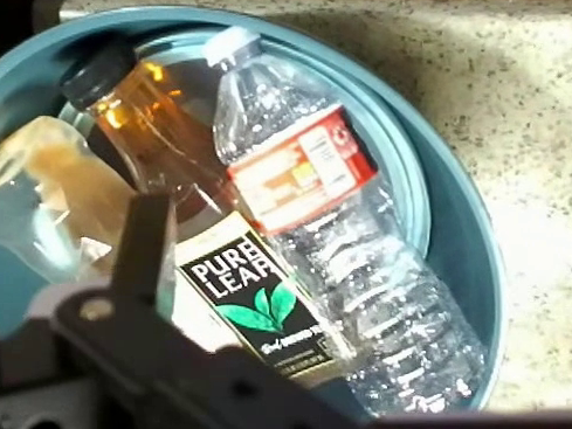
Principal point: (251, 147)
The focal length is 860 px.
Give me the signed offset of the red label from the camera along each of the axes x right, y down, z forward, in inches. (0.8, 0.6, 15.0)
